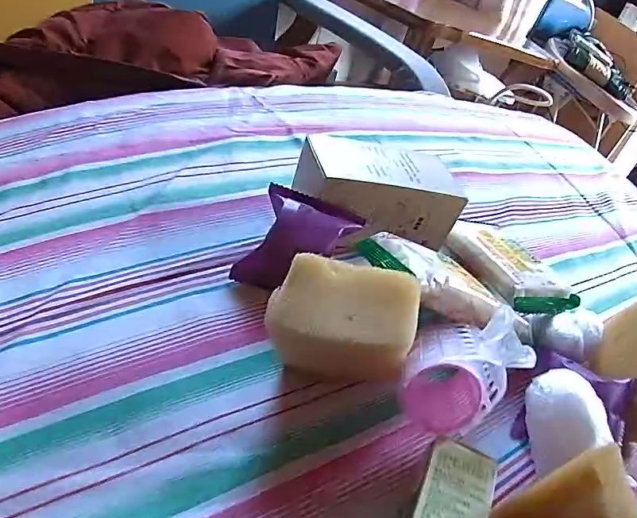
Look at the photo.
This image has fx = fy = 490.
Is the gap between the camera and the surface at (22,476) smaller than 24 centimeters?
Yes

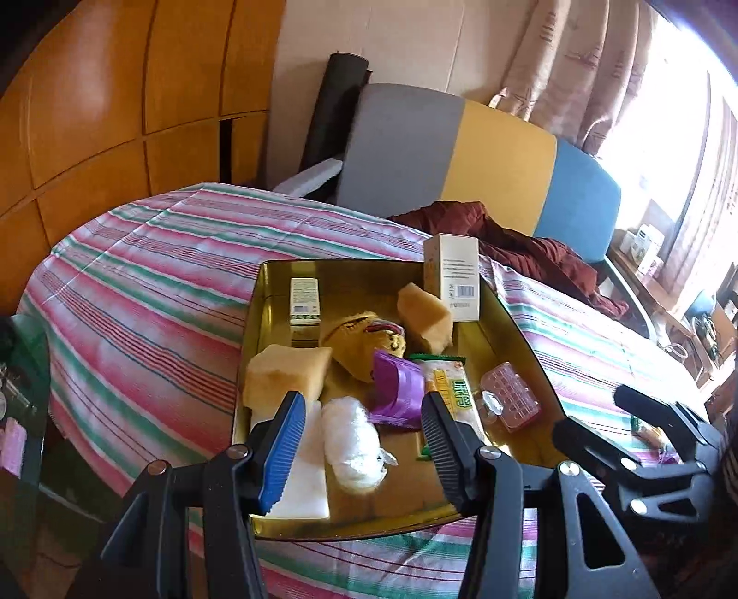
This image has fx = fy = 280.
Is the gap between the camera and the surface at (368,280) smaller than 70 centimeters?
Yes

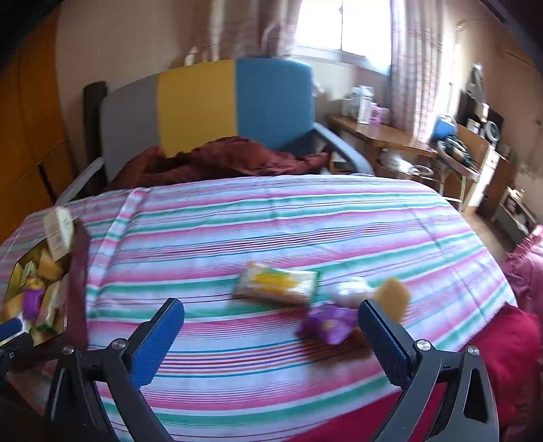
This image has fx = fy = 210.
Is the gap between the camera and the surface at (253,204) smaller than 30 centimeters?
No

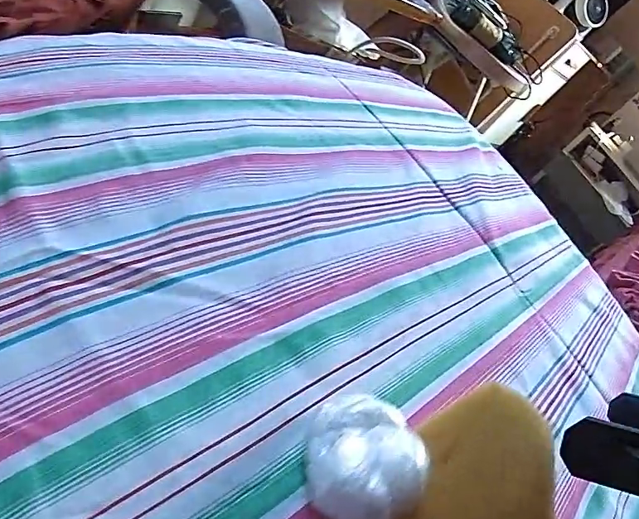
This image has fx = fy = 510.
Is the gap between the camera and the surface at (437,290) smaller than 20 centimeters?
No

